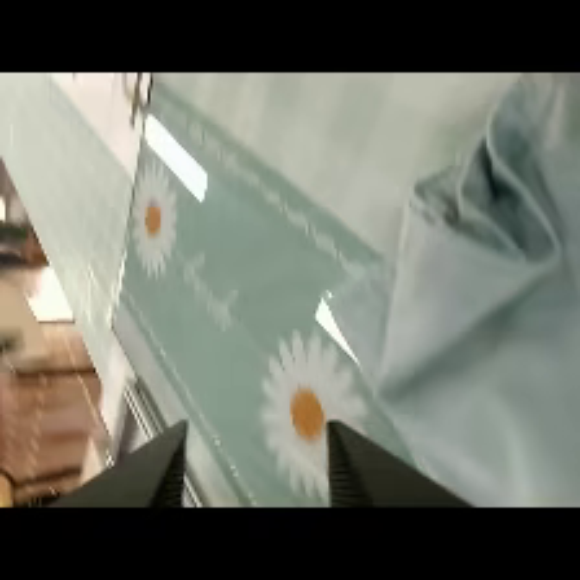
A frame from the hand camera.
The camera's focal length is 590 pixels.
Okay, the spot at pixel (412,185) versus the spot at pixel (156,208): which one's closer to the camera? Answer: spot at pixel (412,185)
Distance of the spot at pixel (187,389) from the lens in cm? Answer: 59.3
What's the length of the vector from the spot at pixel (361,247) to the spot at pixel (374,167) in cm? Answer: 4.6
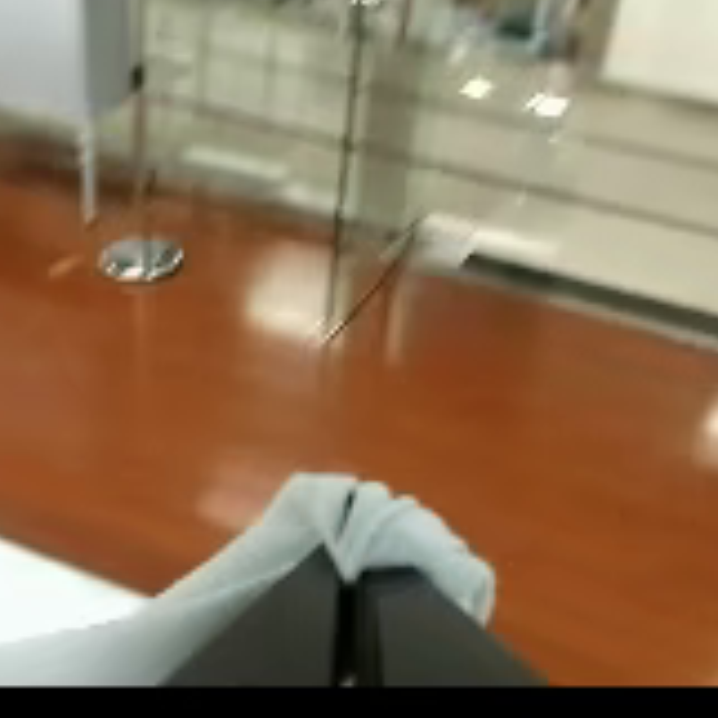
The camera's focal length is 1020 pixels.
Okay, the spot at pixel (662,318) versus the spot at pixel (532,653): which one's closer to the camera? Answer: spot at pixel (532,653)
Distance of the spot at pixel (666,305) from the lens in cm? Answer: 265.6
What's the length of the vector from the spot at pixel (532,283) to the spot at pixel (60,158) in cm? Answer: 150.0
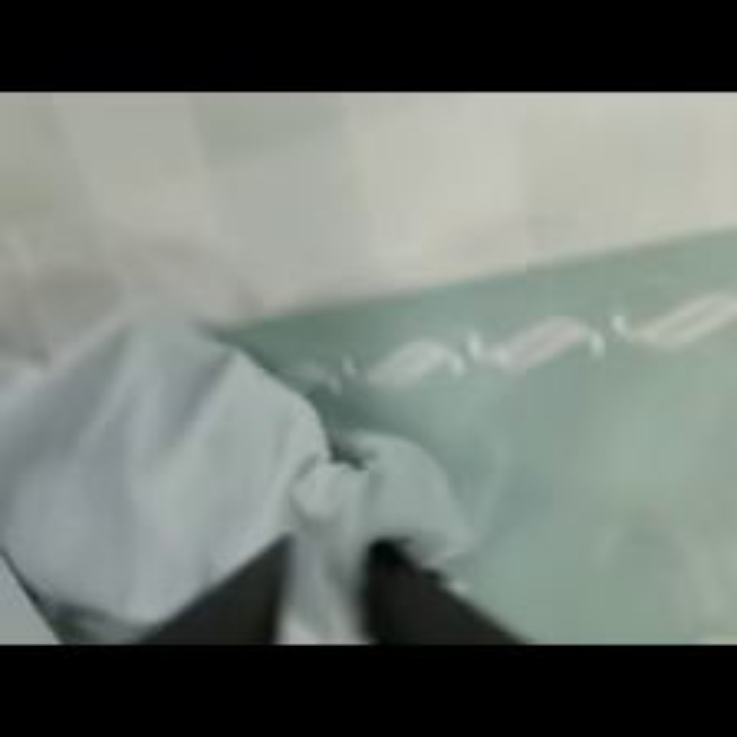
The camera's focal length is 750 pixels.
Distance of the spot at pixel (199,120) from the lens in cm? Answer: 21.1
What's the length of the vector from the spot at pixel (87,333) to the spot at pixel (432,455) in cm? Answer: 11.5
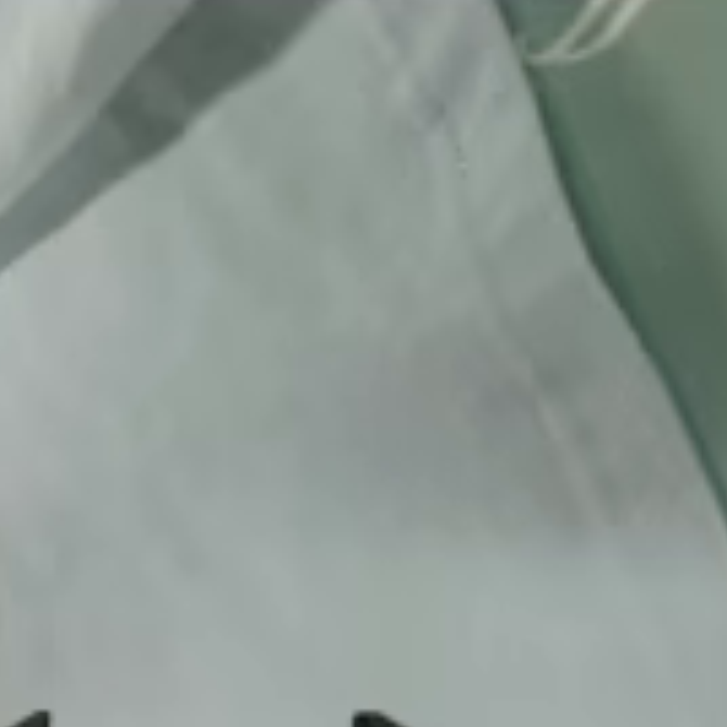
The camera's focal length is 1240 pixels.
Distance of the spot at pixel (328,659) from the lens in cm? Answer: 25.7
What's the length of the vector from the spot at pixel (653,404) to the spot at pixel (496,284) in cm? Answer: 3.2
